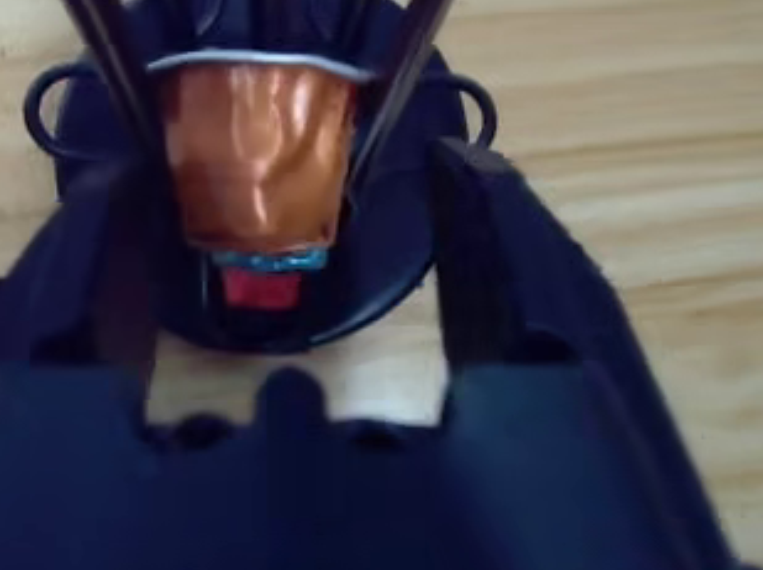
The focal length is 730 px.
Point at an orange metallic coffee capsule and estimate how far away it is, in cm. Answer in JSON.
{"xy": [258, 124], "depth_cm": 10.6}
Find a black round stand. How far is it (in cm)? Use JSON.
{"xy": [379, 262], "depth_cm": 18.9}
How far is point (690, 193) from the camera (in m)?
0.207
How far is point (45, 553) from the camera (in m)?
0.051
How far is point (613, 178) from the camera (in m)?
0.207
